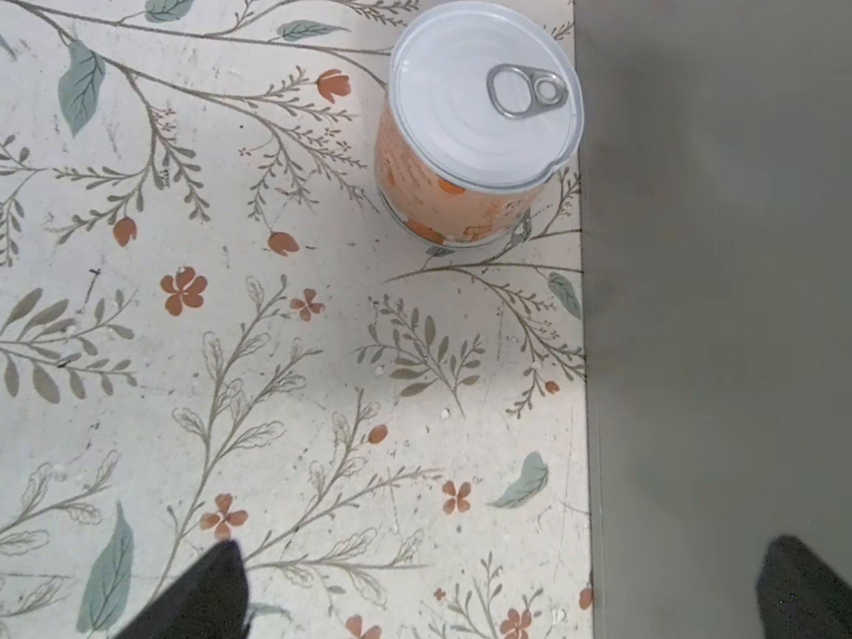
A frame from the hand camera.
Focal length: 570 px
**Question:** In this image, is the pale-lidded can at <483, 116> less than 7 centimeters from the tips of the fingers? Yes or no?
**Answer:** no

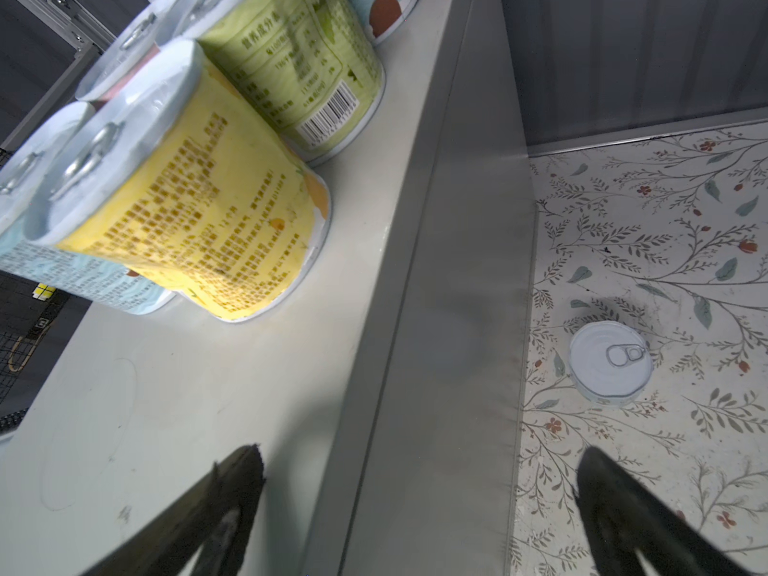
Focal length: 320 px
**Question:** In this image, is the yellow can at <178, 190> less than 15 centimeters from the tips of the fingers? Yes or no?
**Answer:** yes

